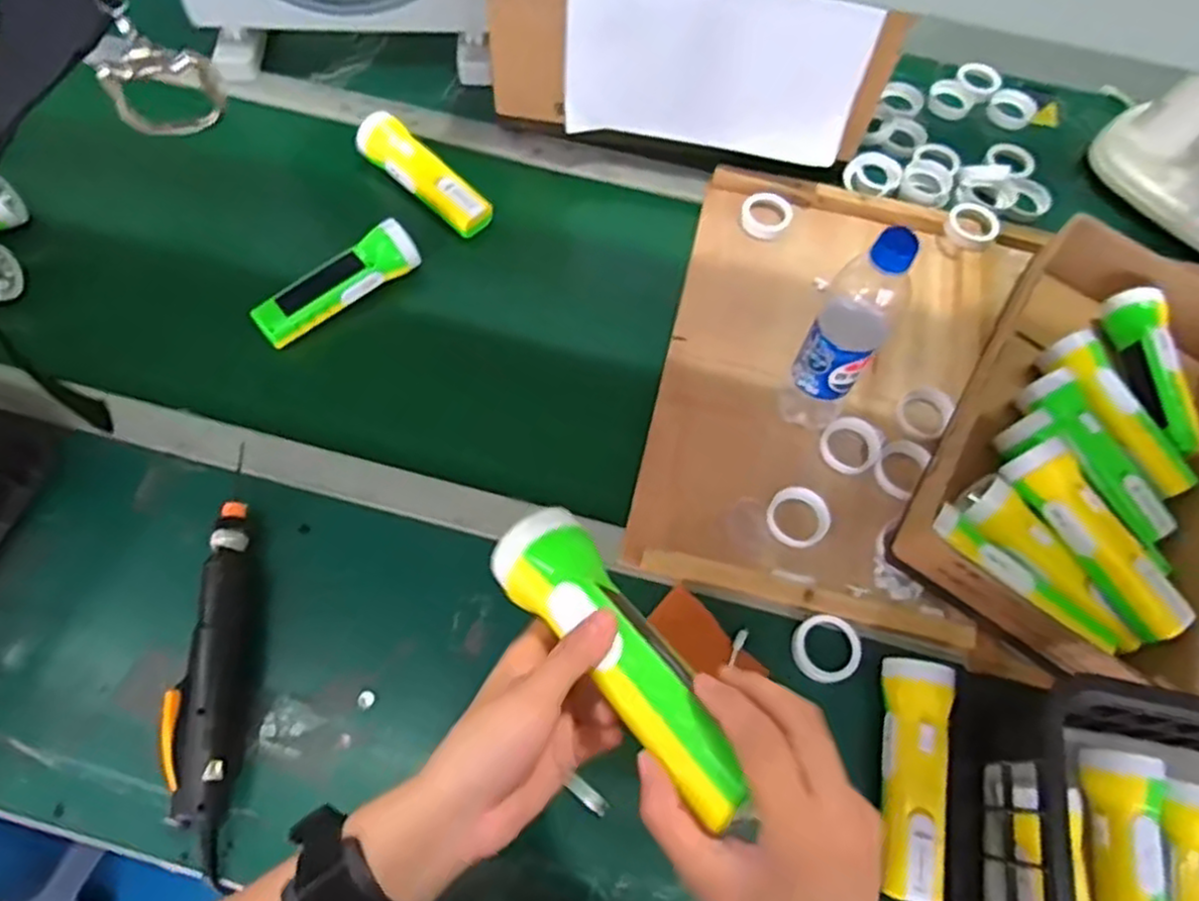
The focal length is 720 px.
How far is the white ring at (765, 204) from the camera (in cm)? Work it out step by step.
Endpoints: (739, 216), (793, 216)
True span ≈ 5.9 cm
Span in the image = 793 − 739 = 54 px
Depth = focal length × true span ÷ span in the image = 720 × 5.9 ÷ 54 = 78.7 cm
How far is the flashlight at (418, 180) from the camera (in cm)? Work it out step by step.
Endpoints: (362, 121), (482, 230)
True span ≈ 17.7 cm
Span in the image = √((482 − 362)² + (230 − 121)²) = 162 px
Depth = focal length × true span ÷ span in the image = 720 × 17.7 ÷ 162 = 78.7 cm
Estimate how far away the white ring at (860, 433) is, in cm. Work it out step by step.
Endpoints: (818, 445), (882, 445)
True span ≈ 6.1 cm
Span in the image = 882 − 818 = 64 px
Depth = focal length × true span ÷ span in the image = 720 × 6.1 ÷ 64 = 68.6 cm
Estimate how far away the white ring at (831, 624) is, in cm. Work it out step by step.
Endpoints: (791, 649), (862, 649)
True span ≈ 5.9 cm
Span in the image = 862 − 791 = 71 px
Depth = focal length × true span ÷ span in the image = 720 × 5.9 ÷ 71 = 59.8 cm
